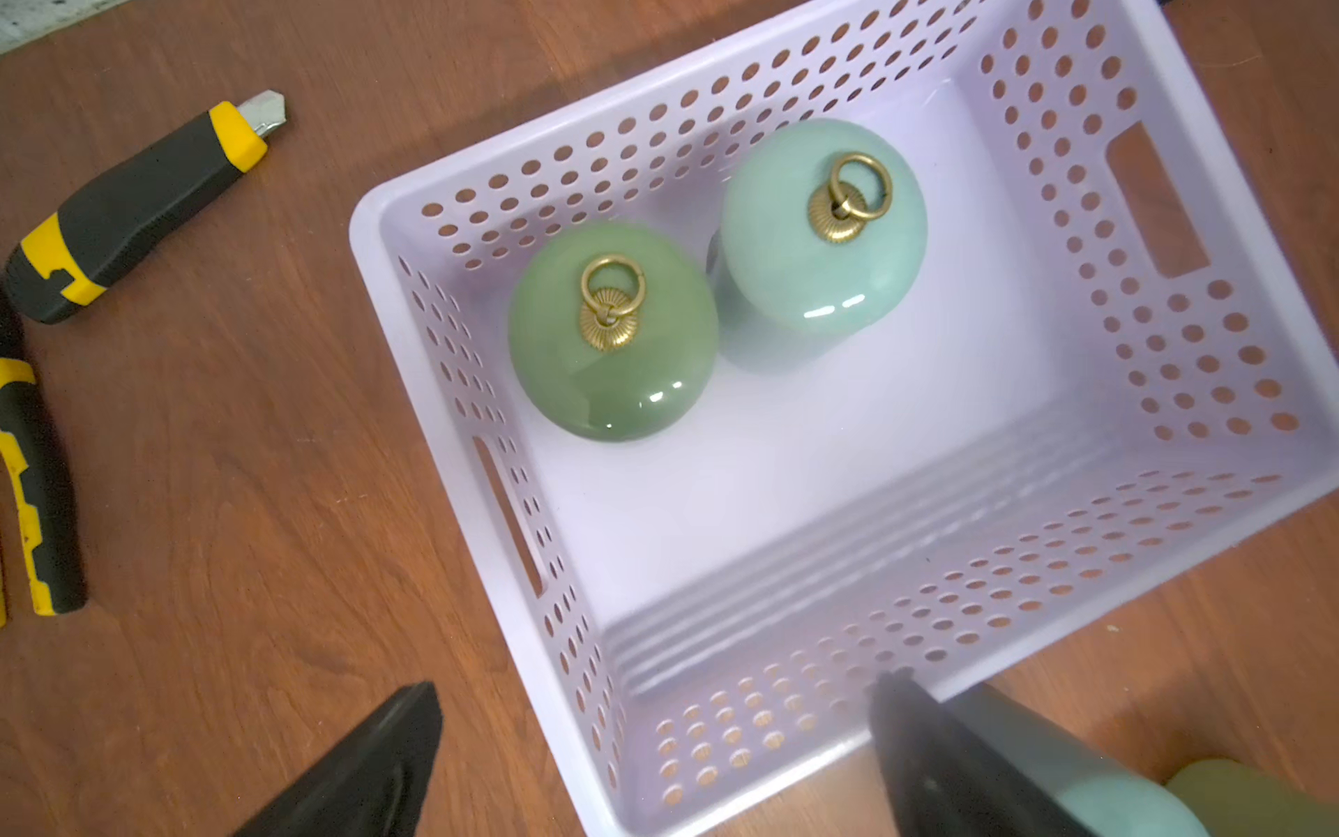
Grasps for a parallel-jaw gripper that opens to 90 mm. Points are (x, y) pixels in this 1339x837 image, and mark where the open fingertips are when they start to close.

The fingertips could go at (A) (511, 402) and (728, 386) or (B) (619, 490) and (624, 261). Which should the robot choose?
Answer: A

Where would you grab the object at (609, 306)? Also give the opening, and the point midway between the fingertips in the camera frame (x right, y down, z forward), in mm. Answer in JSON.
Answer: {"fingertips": [[513, 393], [728, 354]], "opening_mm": 90, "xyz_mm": [-16, -21, 195]}

